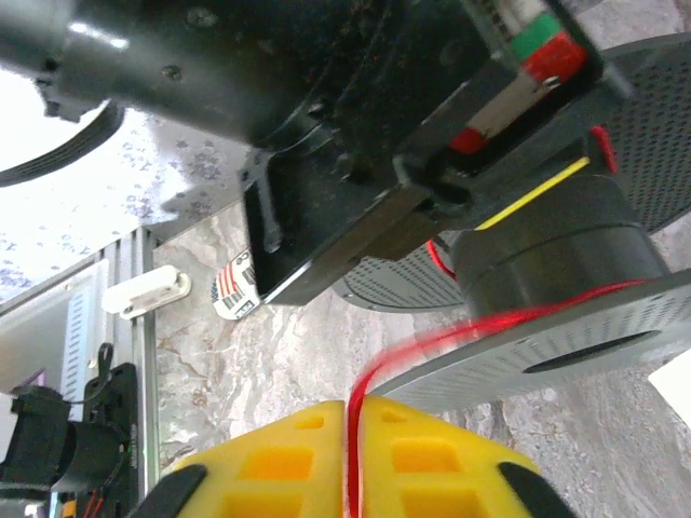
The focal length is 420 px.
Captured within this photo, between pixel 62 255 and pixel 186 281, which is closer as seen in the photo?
pixel 186 281

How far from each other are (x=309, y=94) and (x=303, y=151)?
0.48 inches

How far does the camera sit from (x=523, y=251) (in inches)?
6.30

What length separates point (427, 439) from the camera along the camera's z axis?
7.2cm

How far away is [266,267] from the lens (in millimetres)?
81

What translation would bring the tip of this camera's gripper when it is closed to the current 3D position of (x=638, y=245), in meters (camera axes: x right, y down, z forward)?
(0.106, -0.041, 0.060)

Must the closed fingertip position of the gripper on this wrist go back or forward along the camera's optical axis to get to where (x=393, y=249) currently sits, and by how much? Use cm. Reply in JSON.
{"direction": "back", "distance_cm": 1.8}

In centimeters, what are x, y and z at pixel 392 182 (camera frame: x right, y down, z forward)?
(0.6, -1.1, 6.0)

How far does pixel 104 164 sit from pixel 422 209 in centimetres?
57.1

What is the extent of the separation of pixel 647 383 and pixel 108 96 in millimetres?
362

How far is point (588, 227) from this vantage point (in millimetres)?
155

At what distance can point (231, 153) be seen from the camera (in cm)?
57.1

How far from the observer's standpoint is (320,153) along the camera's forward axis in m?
0.076

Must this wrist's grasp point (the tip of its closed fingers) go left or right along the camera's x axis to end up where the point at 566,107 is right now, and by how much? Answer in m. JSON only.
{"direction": "right", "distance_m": 0.028}

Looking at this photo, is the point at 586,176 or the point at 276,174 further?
the point at 586,176

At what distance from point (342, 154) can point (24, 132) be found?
550 millimetres

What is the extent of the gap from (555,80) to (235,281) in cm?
42.7

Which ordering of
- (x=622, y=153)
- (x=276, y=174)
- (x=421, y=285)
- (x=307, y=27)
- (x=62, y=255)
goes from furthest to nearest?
(x=62, y=255)
(x=421, y=285)
(x=622, y=153)
(x=276, y=174)
(x=307, y=27)

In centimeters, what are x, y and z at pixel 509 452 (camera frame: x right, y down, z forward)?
(2.6, 3.1, 6.7)

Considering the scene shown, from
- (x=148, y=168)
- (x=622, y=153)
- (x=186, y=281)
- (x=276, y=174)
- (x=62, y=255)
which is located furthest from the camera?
(x=62, y=255)

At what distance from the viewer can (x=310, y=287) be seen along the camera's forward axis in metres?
0.079

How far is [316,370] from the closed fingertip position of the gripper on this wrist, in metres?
0.320

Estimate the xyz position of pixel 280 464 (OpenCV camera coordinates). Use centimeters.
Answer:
(-1.2, 3.6, 7.3)

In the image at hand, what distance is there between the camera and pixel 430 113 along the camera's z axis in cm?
5.6

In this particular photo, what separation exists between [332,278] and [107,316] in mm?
572

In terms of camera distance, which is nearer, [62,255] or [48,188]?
[48,188]

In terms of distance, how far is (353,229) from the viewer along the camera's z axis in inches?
2.58
